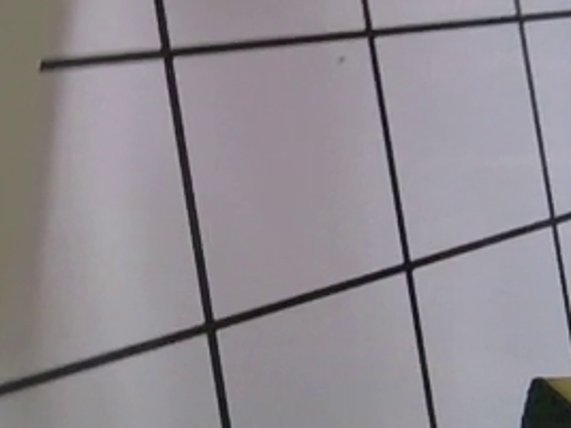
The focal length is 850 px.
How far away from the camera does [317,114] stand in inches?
13.40

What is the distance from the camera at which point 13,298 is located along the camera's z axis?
265 mm

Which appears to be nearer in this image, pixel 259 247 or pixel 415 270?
pixel 259 247

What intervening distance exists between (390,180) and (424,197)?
0.069 feet

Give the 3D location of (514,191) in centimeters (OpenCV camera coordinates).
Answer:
(10.6, -1.1, 41.1)

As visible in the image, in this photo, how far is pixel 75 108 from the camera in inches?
10.94

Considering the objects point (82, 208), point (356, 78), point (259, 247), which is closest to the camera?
point (82, 208)

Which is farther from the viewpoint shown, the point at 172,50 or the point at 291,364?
the point at 291,364

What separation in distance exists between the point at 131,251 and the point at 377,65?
5.46 inches

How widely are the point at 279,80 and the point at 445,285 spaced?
0.122 meters

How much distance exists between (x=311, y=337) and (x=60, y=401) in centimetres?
10.4

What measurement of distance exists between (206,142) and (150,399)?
0.302 feet

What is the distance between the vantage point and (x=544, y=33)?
429mm

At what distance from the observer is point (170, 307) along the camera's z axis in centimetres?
30.0

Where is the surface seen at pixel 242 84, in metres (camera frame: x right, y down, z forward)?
(-0.016, -0.049, 0.319)

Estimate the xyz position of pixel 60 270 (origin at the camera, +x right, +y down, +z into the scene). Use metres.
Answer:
(-0.074, 0.019, 0.275)

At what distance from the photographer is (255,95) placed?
1.057 ft

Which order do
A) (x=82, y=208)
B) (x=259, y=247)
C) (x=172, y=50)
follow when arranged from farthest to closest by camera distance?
(x=259, y=247), (x=172, y=50), (x=82, y=208)

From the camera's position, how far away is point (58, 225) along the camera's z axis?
10.80 inches

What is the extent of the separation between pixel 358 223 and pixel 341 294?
0.030m

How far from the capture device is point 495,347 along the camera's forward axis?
0.401m

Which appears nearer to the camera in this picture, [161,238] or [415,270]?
[161,238]

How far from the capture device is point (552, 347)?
0.426 m
